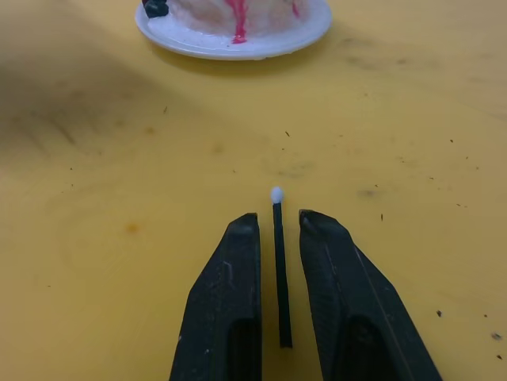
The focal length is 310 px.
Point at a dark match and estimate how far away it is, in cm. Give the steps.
Pixel: (280, 270)
Edges: (276, 186), (286, 346)
Size in the image = √((286 − 276)² + (346 − 186)²) = 160 px
Actual size ≈ 5.6 cm
Distance from the camera = focal length × actual size / size in the image = 310 × 5.6 / 160 = 10.8 cm
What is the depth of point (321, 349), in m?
0.076
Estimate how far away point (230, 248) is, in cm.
7.7
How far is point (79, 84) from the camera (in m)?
0.162
